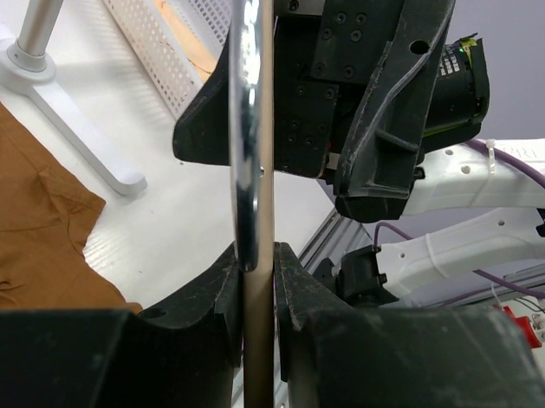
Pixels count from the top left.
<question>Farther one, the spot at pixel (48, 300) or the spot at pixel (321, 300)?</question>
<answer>The spot at pixel (48, 300)</answer>
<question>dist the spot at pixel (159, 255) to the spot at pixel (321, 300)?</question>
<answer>Approximately 36.4 cm</answer>
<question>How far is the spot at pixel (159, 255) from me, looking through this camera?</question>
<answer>Approximately 41.1 cm</answer>
